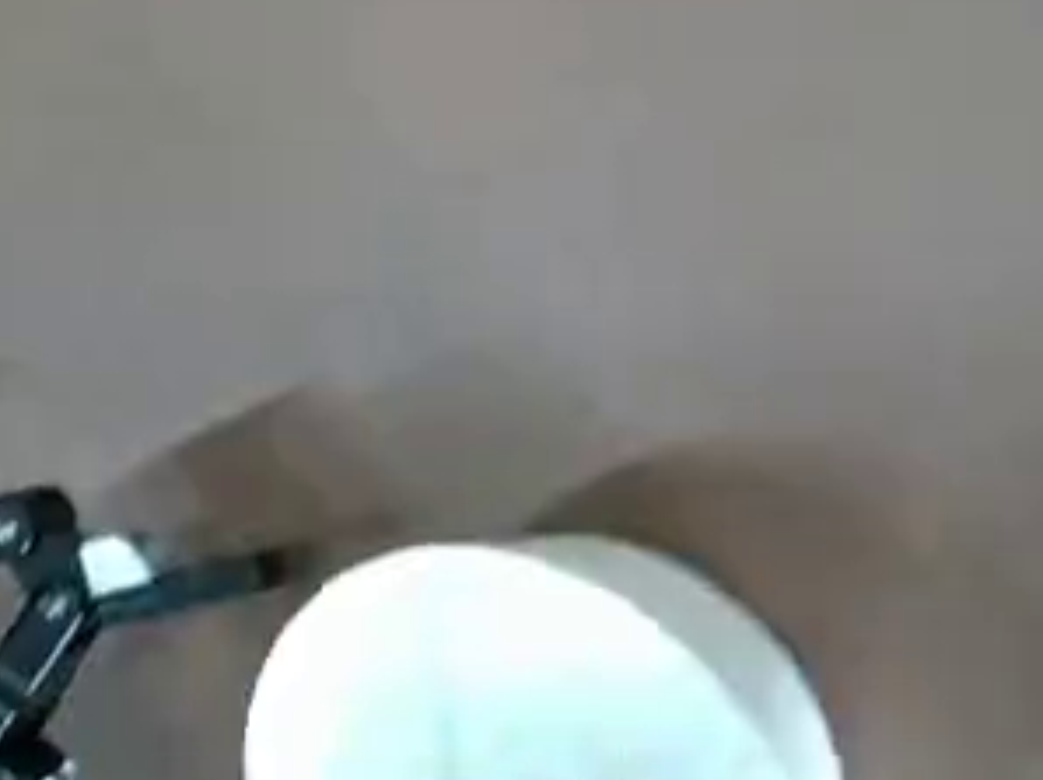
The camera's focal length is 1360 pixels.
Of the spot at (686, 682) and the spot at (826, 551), the spot at (686, 682) is higher.
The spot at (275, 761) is 5 centimetres above the table.
